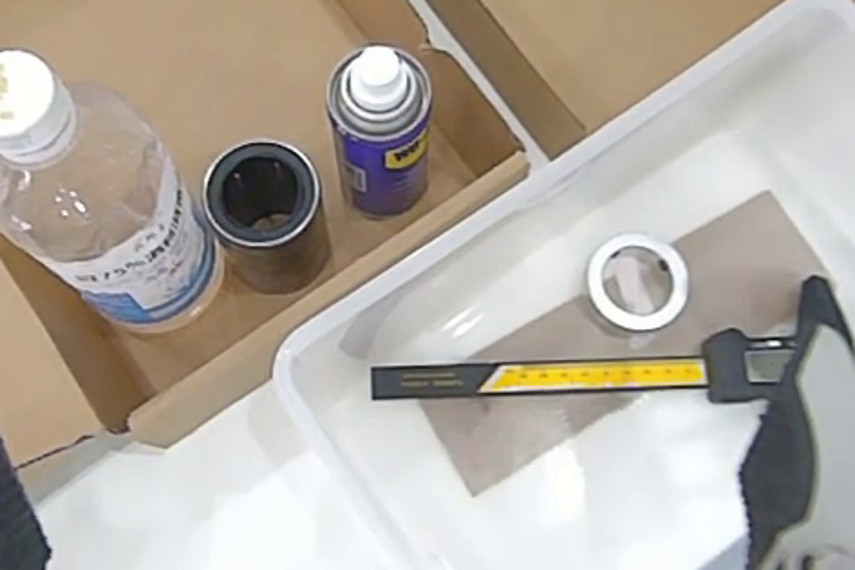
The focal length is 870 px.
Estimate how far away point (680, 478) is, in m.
0.411
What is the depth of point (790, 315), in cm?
43.2
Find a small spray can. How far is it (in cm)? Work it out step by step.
Pixel: (380, 95)
Edges: (333, 131), (429, 131)
Apparent size = 429 - 333 = 96 px
Physical size ≈ 4.0 cm
Depth = focal length * physical size / apparent size = 870 * 4.0 / 96 = 36.2 cm
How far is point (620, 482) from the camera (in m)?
0.411
